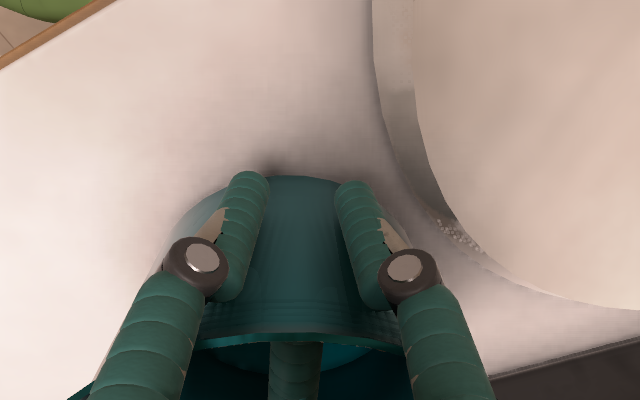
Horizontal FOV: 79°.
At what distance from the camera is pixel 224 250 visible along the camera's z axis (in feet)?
0.304

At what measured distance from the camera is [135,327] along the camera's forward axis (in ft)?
0.223

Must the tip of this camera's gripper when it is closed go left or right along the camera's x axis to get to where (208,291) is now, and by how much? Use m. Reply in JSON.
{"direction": "left", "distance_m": 0.017}

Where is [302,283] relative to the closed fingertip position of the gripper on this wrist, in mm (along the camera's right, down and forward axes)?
(2, 9, -31)

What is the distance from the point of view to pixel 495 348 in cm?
22.8

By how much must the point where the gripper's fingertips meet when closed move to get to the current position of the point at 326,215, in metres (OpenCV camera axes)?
(0.008, -0.007, 0.002)

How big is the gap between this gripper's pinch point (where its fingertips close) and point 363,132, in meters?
0.049

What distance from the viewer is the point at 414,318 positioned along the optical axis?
78 mm

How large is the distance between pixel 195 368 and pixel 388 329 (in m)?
0.133

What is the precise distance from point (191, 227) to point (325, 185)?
0.173 feet

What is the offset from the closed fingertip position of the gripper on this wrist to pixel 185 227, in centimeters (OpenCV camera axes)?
(-4.4, -0.2, 1.5)

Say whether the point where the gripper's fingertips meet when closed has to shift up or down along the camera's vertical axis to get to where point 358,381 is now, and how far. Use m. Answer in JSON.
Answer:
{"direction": "down", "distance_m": 0.081}

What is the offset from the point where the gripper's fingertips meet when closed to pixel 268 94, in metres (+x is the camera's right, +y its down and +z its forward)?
(-0.013, -0.051, 0.012)

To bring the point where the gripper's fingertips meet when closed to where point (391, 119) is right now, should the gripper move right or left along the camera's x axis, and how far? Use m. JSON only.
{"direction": "right", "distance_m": 0.032}

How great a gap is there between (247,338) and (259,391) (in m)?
0.144

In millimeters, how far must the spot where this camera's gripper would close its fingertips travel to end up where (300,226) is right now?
8

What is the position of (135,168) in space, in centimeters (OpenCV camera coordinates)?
(-7.5, -1.3, 15.7)

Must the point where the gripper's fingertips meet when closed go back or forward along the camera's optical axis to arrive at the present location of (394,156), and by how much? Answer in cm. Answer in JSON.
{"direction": "forward", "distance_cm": 2.7}

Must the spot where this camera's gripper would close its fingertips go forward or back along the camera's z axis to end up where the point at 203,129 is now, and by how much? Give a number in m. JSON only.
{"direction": "forward", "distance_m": 0.019}

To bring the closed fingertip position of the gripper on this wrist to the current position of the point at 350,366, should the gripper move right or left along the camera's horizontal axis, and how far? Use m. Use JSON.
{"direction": "right", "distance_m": 0.023}
